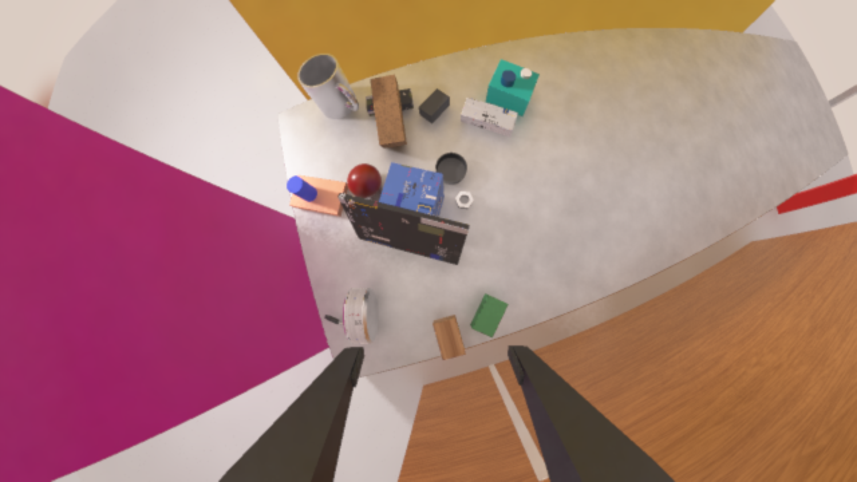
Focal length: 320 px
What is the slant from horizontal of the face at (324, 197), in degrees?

1

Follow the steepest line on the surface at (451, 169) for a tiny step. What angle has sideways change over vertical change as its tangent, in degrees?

90

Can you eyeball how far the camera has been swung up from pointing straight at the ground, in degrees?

8

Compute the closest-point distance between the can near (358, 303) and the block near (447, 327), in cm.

9

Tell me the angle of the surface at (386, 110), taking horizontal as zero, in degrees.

17

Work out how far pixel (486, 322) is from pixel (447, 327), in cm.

6

